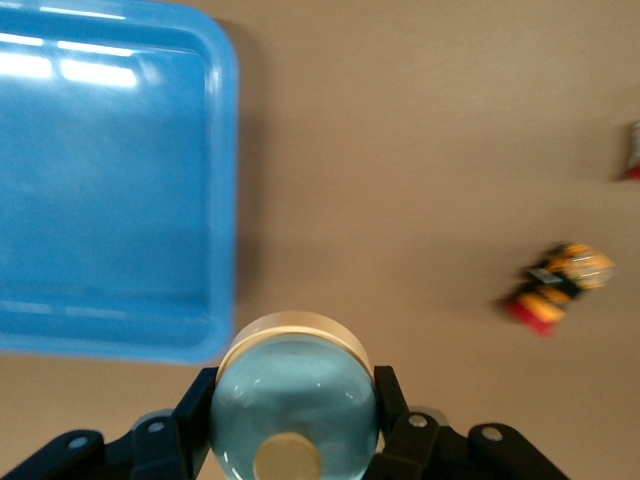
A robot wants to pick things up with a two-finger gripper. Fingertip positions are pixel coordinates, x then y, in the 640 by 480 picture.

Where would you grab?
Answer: [[507, 315], [576, 232]]

